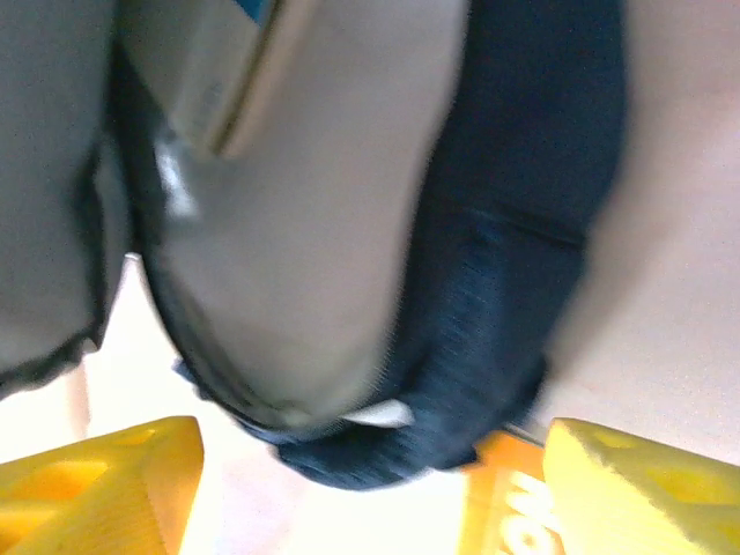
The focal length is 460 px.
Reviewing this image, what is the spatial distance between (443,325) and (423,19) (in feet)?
0.439

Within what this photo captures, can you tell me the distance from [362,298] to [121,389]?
395 mm

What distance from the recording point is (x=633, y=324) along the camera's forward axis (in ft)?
0.484

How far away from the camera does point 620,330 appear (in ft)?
0.494

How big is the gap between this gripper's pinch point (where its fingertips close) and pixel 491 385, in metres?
0.060

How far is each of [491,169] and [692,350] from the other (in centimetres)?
8.3

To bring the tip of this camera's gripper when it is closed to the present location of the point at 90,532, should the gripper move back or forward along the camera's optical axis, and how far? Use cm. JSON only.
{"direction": "back", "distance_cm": 3.4}

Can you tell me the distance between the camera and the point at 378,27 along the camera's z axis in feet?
0.676

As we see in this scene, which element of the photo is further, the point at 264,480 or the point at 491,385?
the point at 264,480

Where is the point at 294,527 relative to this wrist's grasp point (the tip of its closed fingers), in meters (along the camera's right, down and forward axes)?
(-0.049, 0.129, 0.198)

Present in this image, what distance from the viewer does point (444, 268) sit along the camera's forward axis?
135mm

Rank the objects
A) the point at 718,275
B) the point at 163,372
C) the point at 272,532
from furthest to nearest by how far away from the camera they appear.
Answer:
the point at 163,372, the point at 272,532, the point at 718,275

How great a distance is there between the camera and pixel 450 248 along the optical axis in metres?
0.133

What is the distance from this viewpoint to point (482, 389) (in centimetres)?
14.1

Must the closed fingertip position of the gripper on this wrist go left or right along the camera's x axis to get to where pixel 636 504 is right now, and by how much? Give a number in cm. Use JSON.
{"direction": "right", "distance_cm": 3.7}

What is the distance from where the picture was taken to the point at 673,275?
5.46 inches

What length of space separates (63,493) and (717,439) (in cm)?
16.7

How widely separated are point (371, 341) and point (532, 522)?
103 mm

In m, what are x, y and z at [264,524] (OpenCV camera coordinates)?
(-0.073, 0.174, 0.317)

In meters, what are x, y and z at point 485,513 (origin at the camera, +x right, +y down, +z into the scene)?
(0.050, 0.101, 0.192)

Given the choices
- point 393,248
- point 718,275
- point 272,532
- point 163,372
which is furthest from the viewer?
point 163,372

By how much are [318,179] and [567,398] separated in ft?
0.516

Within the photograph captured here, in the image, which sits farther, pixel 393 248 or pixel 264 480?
pixel 264 480

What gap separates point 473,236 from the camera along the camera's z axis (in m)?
0.129

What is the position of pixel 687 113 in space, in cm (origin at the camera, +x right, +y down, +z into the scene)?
(9.4, -4.8, 13.3)

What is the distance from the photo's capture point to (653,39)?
13.6 centimetres

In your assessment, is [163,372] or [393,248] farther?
[163,372]
